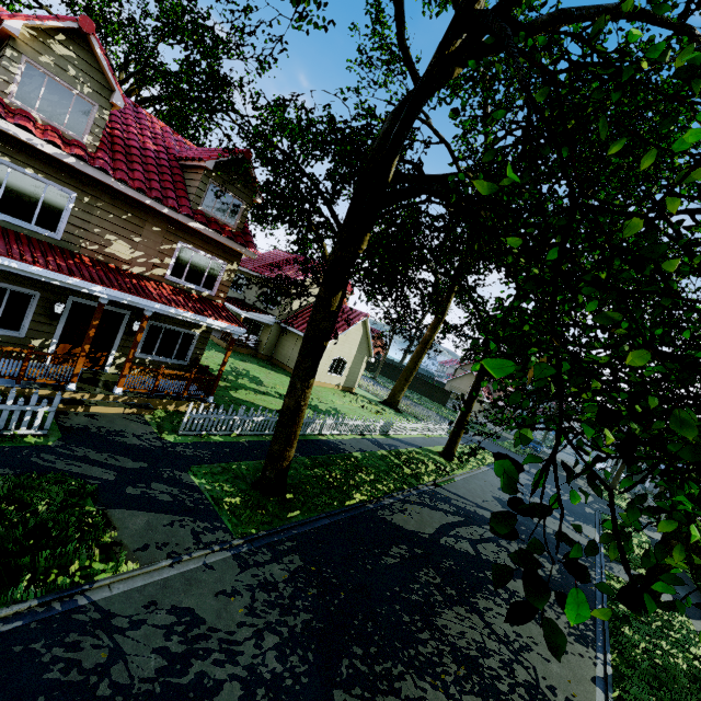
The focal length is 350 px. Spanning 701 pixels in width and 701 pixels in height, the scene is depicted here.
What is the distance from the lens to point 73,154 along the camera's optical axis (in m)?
9.52

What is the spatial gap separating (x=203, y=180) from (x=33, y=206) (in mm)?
4830

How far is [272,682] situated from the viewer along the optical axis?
16.8ft

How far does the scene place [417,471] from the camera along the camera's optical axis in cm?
1723

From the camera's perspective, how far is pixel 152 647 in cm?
493

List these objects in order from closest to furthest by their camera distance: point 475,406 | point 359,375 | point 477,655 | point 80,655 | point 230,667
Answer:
point 80,655
point 230,667
point 477,655
point 359,375
point 475,406

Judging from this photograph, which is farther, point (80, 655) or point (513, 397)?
point (80, 655)

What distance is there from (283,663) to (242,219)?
13.3m

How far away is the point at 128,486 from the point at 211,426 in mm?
4602

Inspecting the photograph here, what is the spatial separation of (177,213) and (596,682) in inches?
665

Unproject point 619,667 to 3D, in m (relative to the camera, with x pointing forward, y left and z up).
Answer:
(8.80, -6.75, -7.97)

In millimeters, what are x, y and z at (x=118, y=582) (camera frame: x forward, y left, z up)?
(5676, 3751, -3751)

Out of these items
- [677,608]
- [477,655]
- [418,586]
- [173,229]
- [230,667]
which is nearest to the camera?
[677,608]

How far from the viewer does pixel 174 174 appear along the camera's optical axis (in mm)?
12531

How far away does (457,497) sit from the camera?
16.1m

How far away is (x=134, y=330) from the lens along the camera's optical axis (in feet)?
39.3

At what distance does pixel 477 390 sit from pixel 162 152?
19975 millimetres

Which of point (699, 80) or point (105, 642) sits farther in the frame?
point (105, 642)

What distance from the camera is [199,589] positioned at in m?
6.12

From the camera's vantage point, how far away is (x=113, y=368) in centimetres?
1214

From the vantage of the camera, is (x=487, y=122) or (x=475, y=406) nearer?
(x=487, y=122)

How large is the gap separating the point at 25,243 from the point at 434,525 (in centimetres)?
1473

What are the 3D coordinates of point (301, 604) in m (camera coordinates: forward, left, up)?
(6.71, 0.93, -4.86)
